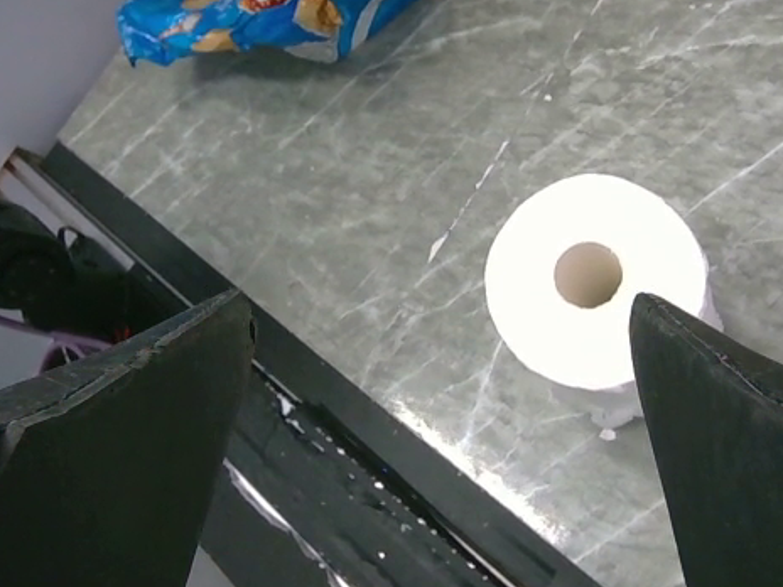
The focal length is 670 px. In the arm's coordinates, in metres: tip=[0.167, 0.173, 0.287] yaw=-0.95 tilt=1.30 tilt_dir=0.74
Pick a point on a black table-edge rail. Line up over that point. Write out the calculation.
Black table-edge rail: pixel (442, 560)
Where the gripper would land: (651, 432)
Gap right in the image ≈ -0.133 m
Gap up in the image ≈ -0.072 m
Image right, in the arm's axes = (cos(yaw), sin(yaw)) = (cos(-0.95), sin(-0.95)) = (0.582, -0.813)
Image up, in the arm's axes = (-sin(yaw), cos(yaw)) = (0.813, 0.582)
Move = gap right × image right + gap up × image up = -0.133 × (0.582, -0.813) + (-0.072) × (0.813, 0.582) = (-0.136, 0.066) m
New position = tip + move = (0.167, 0.173) + (-0.136, 0.066) = (0.031, 0.239) m
Length of the move = √((-0.136)² + 0.066²) = 0.151 m
Already lined up (within 0.02 m)? 0.151 ≥ 0.02, so no
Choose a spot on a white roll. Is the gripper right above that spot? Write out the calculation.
White roll: pixel (593, 240)
Where the gripper would land: (651, 432)
Gap right in the image ≈ -0.004 m
Gap up in the image ≈ 0.084 m
Image right, in the arm's axes = (cos(yaw), sin(yaw)) = (cos(-0.95), sin(-0.95)) = (0.582, -0.813)
Image up, in the arm's axes = (-sin(yaw), cos(yaw)) = (0.813, 0.582)
Move = gap right × image right + gap up × image up = -0.004 × (0.582, -0.813) + 0.084 × (0.813, 0.582) = (0.066, 0.052) m
New position = tip + move = (0.167, 0.173) + (0.066, 0.052) = (0.233, 0.225) m
Length of the move = √(0.066² + 0.052²) = 0.084 m
Lined up (within 0.02 m)? 0.084 ≥ 0.02, so no
